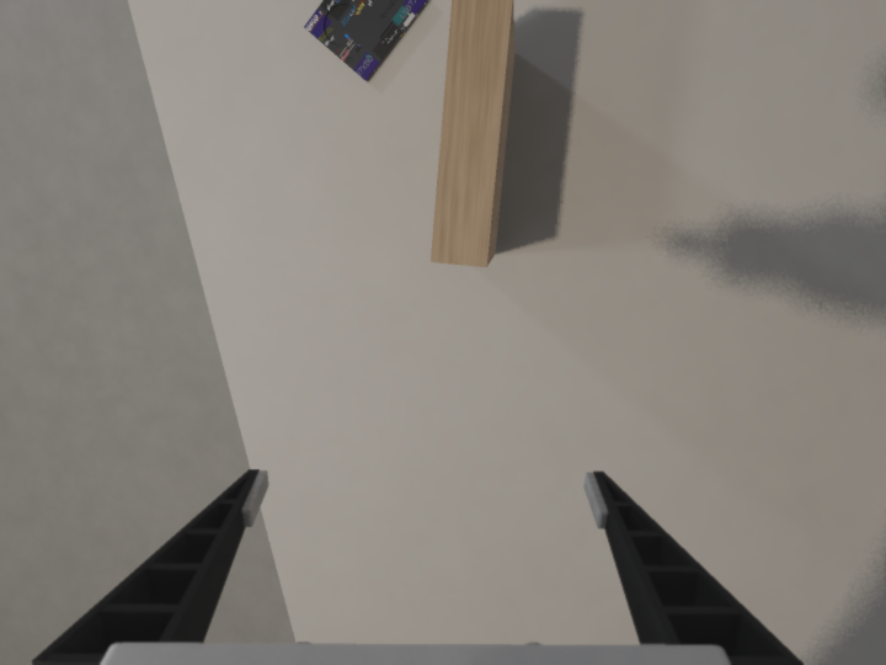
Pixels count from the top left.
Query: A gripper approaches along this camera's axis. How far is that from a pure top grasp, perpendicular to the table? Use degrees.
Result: 12 degrees.
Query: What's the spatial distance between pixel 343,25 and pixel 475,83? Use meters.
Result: 0.22 m.
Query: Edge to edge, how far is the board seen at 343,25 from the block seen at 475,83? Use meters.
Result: 0.05 m.
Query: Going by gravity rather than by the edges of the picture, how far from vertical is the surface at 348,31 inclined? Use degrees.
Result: 90 degrees.
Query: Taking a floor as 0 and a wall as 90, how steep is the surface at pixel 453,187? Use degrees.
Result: 0 degrees.
